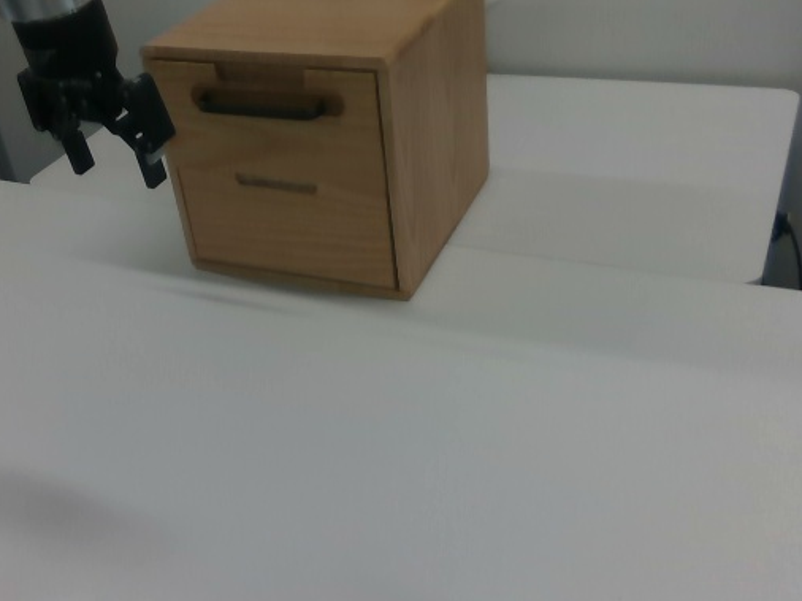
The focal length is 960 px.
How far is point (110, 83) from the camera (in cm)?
79.8
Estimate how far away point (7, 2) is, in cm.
74.4
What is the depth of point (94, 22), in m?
0.775
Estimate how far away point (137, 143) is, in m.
0.820
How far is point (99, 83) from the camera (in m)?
0.799
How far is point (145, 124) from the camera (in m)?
0.798
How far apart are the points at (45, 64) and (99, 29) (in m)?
0.052
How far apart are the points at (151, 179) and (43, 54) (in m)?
0.140
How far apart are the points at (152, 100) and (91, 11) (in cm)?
8.5
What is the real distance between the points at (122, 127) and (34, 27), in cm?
10.6
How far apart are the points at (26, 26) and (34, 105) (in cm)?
10.1
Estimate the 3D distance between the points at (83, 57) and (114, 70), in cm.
3.2
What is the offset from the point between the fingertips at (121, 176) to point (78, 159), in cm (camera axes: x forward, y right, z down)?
1.0, -4.2, -1.7
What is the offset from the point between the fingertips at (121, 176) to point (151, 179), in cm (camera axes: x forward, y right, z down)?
-3.6, 3.4, 0.7
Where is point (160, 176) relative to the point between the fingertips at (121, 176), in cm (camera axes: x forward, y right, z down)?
-3.7, 4.3, 0.4
